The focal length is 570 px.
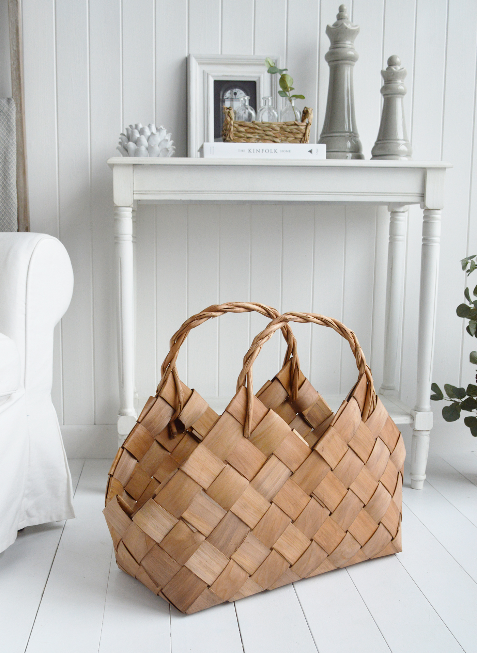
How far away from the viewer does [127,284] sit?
1248 millimetres

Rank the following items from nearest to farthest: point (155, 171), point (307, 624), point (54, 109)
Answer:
1. point (307, 624)
2. point (155, 171)
3. point (54, 109)

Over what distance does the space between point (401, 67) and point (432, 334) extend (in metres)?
0.64

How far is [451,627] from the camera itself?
82cm

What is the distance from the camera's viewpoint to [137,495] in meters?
0.94

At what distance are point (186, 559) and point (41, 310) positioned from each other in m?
0.52

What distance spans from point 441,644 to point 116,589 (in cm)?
49

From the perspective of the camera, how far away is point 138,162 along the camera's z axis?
1190mm

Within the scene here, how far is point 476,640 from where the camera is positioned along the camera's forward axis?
79 cm

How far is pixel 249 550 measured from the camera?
0.83 meters

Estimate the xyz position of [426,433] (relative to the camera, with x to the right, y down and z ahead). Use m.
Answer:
(0.44, 0.25, 1.35)

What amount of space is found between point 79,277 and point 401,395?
0.95 metres

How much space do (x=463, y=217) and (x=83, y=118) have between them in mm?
1047

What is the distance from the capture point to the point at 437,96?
60.1 inches

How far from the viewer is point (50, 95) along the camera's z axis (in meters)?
1.45

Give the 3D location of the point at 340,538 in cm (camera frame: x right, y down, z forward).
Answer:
(16, 34, 91)

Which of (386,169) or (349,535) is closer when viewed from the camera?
(349,535)

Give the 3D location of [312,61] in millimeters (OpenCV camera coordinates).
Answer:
(194, -692, 1488)

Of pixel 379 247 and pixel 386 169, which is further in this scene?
pixel 379 247

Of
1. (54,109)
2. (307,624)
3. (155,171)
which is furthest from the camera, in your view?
(54,109)

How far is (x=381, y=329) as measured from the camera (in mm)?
1597

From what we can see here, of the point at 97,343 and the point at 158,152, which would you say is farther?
the point at 97,343

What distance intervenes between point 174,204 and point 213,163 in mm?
276
